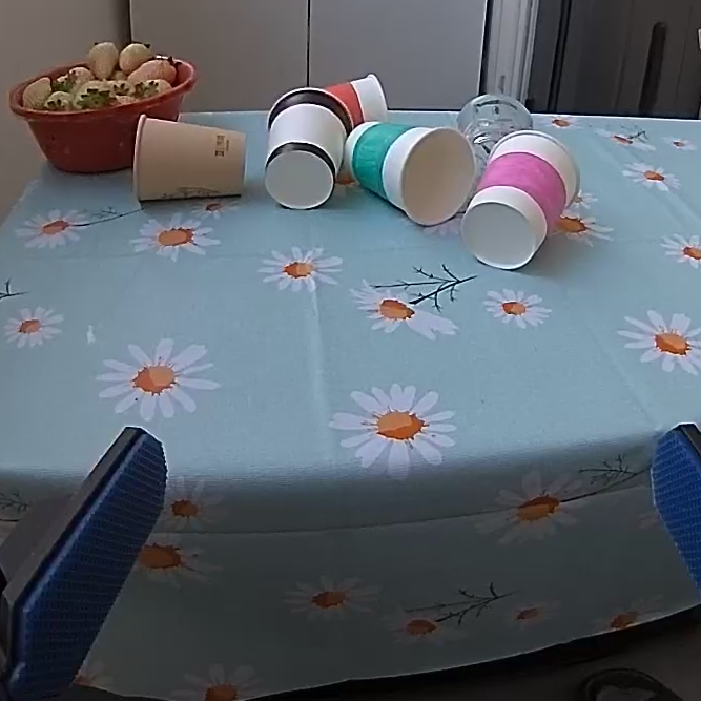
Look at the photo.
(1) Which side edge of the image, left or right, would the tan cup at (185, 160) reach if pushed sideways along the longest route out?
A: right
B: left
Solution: A
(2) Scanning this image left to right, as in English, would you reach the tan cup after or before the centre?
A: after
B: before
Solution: B
